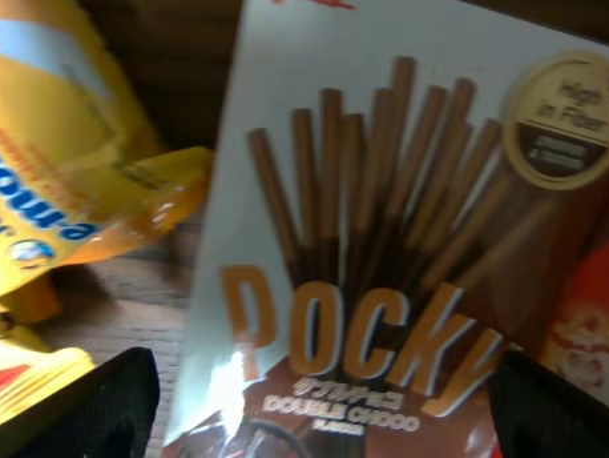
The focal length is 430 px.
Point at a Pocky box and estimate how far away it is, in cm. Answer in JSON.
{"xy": [428, 117], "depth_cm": 7.6}
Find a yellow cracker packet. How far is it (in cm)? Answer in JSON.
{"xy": [41, 184], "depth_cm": 8.2}
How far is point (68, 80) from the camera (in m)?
0.079
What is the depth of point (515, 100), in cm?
7.5
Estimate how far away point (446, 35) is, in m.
0.073
